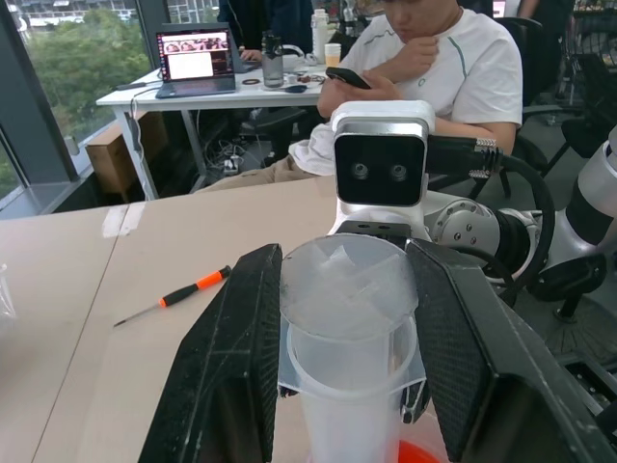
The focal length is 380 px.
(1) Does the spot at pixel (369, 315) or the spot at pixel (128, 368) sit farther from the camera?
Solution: The spot at pixel (128, 368)
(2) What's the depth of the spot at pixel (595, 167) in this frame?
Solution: About 290 mm
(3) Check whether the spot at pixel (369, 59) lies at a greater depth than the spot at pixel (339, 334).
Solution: Yes
